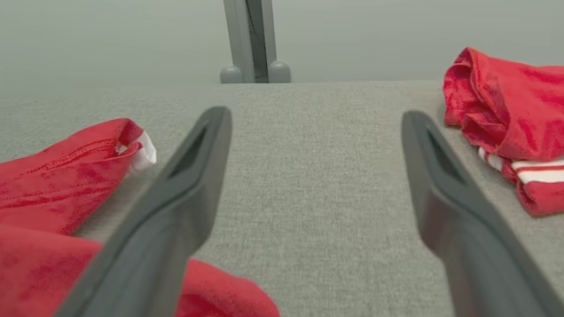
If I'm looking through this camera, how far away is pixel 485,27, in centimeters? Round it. 71cm
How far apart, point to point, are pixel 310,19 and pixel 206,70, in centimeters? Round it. 22cm
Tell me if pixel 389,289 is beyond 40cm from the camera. no
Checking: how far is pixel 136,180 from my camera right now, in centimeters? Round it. 30cm
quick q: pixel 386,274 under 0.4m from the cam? yes
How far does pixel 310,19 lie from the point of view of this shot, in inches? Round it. 29in
